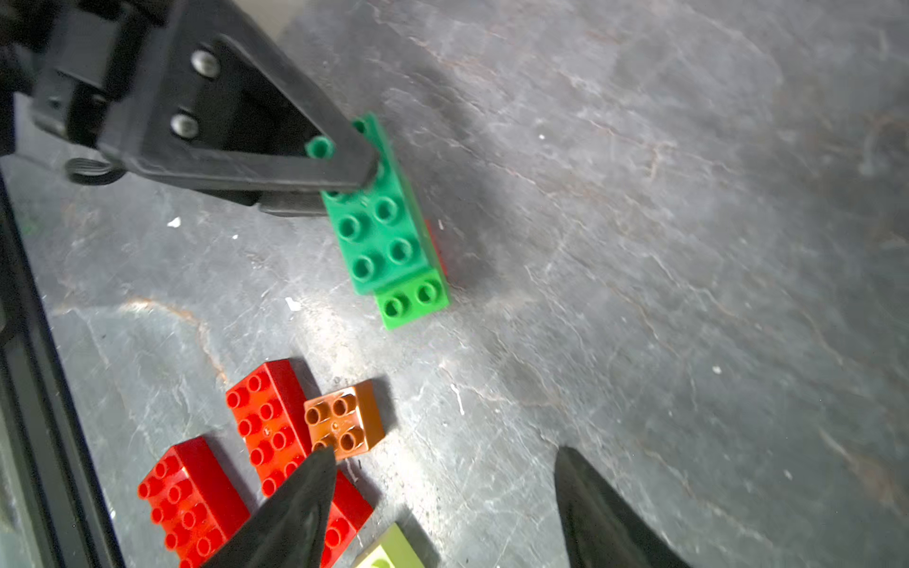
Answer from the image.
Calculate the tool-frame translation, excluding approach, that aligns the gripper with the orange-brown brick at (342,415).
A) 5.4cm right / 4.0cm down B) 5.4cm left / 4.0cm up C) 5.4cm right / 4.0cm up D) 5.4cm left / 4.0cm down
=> D
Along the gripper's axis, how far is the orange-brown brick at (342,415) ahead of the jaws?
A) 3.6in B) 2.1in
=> B
